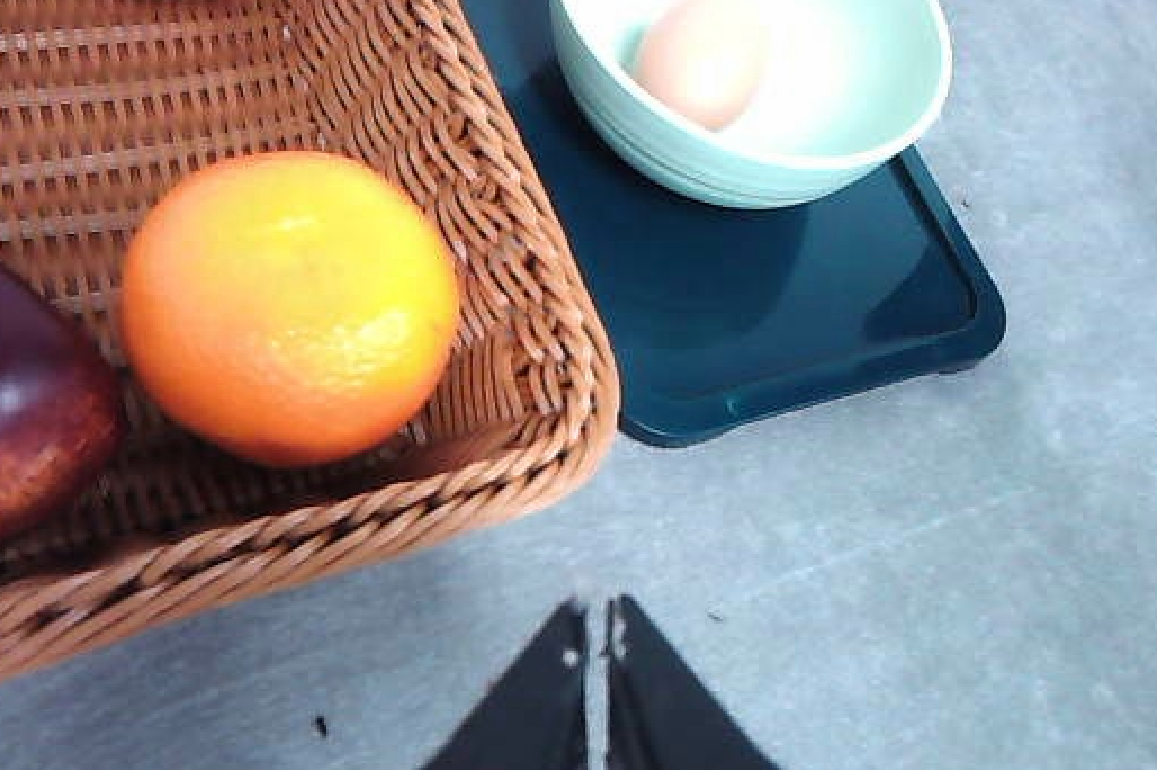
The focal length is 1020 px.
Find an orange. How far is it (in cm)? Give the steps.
Position in the image: (291, 289)
Opposite edges: (142, 224), (436, 384)
Span in the image = sqrt((436 - 142)^2 + (384 - 224)^2) = 335 px
Real span ≈ 7.4 cm
Distance = focal length * real span / span in the image = 1020 * 7.4 / 335 = 22.5 cm
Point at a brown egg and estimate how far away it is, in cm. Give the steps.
Position in the image: (701, 59)
Opposite edges: (659, 18), (758, 88)
Span in the image = sqrt((758 - 659)^2 + (88 - 18)^2) = 121 px
Real span ≈ 4.4 cm
Distance = focal length * real span / span in the image = 1020 * 4.4 / 121 = 37.1 cm
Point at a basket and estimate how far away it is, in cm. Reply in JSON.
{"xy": [41, 97], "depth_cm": 29.1}
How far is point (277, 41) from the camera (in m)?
0.325
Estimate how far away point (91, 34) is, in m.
0.304
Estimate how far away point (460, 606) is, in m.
0.275
